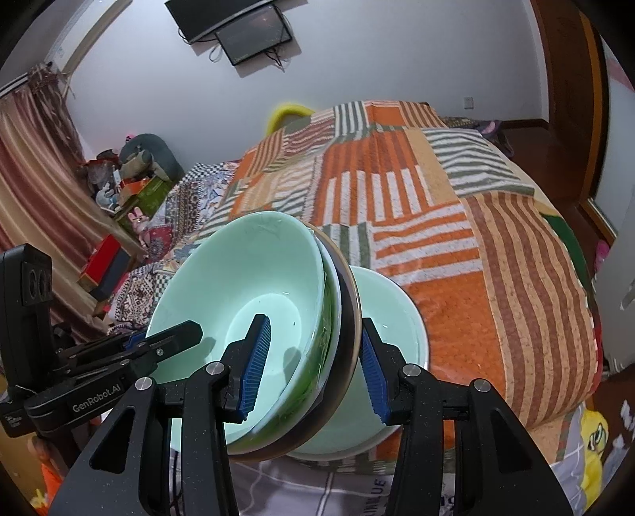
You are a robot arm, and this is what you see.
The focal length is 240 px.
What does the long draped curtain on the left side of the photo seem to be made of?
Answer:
It seems to be made of fabric.
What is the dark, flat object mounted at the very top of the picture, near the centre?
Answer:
It appears to be a wall-mounted screen.
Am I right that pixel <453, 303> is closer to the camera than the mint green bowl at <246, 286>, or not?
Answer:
No.
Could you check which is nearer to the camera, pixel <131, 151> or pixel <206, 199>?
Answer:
Pixel <206, 199>.
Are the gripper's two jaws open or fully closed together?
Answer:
The gripper's two jaws are open, with a gap between them.
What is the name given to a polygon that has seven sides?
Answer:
A heptagon.
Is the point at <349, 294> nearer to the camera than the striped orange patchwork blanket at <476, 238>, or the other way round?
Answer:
The point at <349, 294>.
